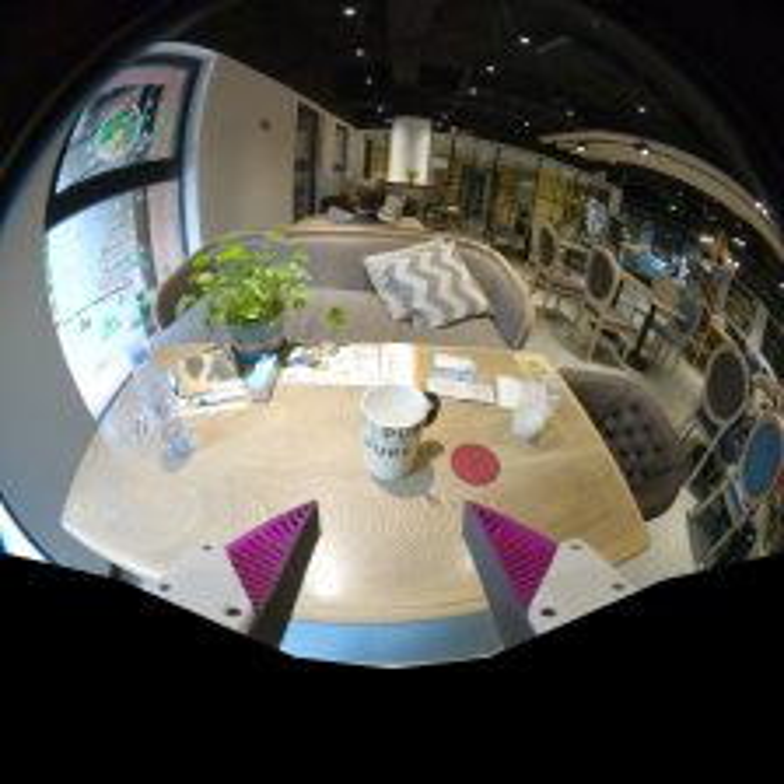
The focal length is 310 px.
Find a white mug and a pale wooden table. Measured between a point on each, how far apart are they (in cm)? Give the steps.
White mug: pixel (400, 428), depth ≈ 38.1 cm
Pale wooden table: pixel (211, 526), depth ≈ 35.8 cm
Offset in the image plane ≈ 31.7 cm
Depth offset = 38.1 - 35.8 = 2.3 cm
Straight-line distance = √(offset in the image plane² + depth offset²) = √(31.7² + 2.3²) = 31.8 cm
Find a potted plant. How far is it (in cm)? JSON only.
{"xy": [253, 295], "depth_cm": 54.2}
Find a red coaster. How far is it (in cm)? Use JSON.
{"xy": [474, 460], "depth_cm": 51.1}
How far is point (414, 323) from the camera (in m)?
1.350
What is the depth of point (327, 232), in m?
1.445
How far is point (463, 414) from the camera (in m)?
0.597
